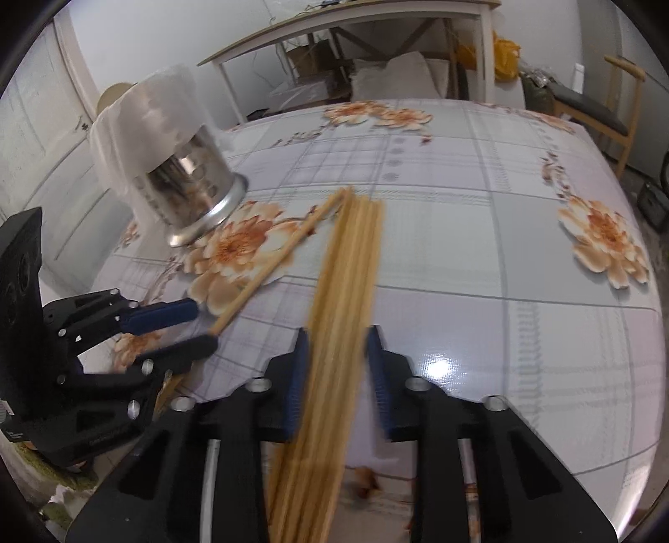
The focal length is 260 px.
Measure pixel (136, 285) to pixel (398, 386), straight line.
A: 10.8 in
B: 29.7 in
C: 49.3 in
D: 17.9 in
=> A: 10.8 in
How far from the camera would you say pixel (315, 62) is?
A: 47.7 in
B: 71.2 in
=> A: 47.7 in
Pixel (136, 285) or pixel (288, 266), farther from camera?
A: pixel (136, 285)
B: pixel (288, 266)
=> A: pixel (136, 285)
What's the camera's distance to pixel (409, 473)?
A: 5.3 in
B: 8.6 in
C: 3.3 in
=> C: 3.3 in
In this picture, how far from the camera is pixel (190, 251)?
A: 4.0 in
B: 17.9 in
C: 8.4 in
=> C: 8.4 in
